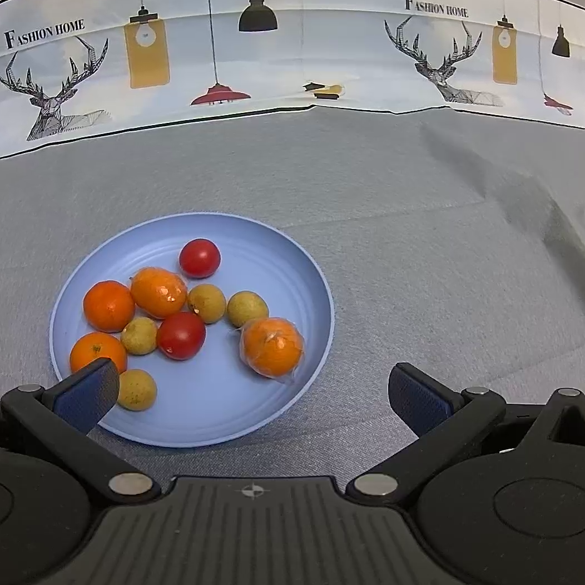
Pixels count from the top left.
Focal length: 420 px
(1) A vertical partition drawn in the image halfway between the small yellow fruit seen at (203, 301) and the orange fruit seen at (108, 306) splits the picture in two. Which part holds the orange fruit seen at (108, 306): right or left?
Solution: left
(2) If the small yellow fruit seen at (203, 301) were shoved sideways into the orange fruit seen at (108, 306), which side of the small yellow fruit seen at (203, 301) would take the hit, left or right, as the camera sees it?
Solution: left
